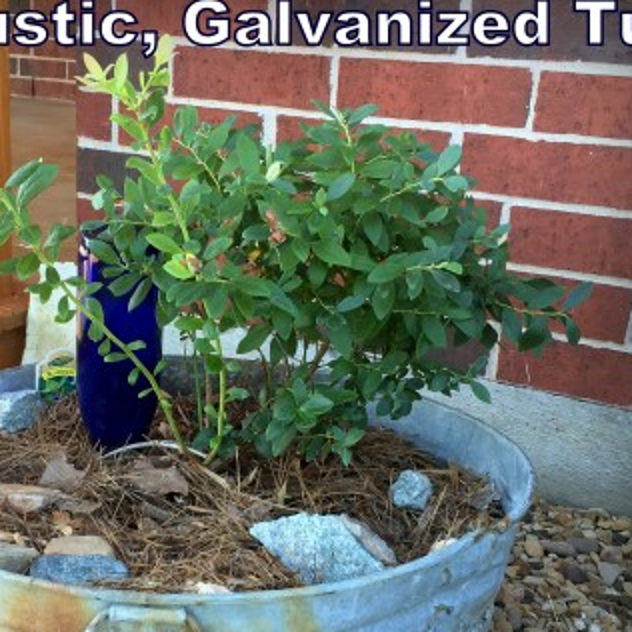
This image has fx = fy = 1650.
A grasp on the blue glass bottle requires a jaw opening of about eight centimetres.
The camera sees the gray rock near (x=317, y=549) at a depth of one hundred fifty-one centimetres.
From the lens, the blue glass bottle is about one hundred sixty-nine centimetres away.
